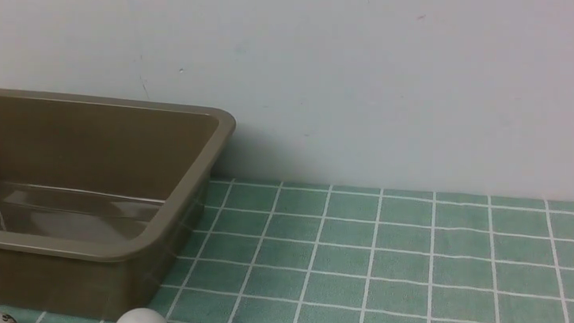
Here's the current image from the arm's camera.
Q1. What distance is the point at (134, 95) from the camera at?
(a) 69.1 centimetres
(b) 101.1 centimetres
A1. (a) 69.1 centimetres

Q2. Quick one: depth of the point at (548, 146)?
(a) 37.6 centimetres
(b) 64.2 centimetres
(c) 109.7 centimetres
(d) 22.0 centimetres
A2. (b) 64.2 centimetres

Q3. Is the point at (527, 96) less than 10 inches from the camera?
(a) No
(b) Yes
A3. (a) No

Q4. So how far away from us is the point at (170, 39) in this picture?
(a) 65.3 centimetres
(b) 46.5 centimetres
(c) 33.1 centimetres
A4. (a) 65.3 centimetres

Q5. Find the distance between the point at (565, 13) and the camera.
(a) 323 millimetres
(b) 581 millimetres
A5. (b) 581 millimetres

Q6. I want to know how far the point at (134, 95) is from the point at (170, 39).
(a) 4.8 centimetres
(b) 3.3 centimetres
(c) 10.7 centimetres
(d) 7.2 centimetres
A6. (d) 7.2 centimetres

